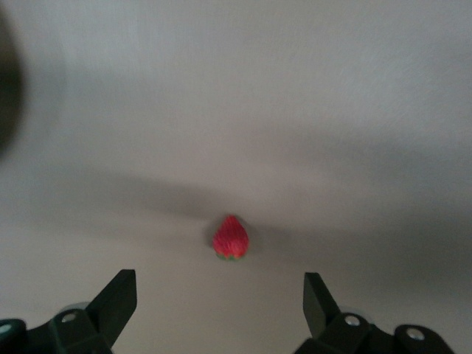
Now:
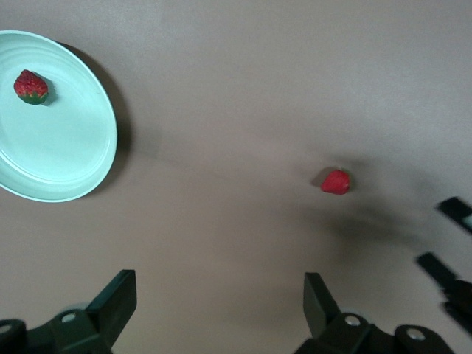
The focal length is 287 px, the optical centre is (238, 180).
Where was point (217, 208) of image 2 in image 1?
[168, 173]
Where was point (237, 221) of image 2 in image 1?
[201, 192]
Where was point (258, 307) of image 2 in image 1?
[252, 324]
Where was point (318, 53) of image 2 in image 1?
out of view
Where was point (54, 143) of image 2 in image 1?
out of view
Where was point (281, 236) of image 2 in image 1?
[273, 210]
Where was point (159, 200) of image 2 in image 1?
[80, 169]
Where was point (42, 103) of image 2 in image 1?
out of view
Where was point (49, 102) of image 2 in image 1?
out of view
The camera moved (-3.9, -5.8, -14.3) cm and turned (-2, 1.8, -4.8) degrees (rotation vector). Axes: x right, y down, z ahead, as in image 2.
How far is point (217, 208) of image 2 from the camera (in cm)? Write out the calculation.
Match in image 1: (168, 173)
Lens distortion: small
Corrected for the turn = (168, 173) rotated by (2, -1.8, 4.8) degrees = (160, 157)
Parallax in x = 160 - 217 = -57 px
Pixels from centre = 160 - 238 = -78 px
Depth = (focal length × move right - pixels from centre × move ahead) / parallax = (287 × (-3.9) - (-78) × (-14.3)) / (-57) = (-1119.3 - 1115.4) / (-57) = -2234.7 / (-57) = 39.2 cm
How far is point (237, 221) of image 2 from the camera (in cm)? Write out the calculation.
Match in image 1: (201, 192)
Lens distortion: small
Corrected for the turn = (201, 192) rotated by (2, -1.8, 4.8) degrees = (191, 178)
Parallax in x = 191 - 237 = -46 px
Pixels from centre = 191 - 238 = -47 px
Depth = (focal length × move right - pixels from centre × move ahead) / parallax = (287 × (-3.9) - (-47) × (-14.3)) / (-46) = (-1119.3 - 672.1) / (-46) = -1791.4 / (-46) = 38.9 cm
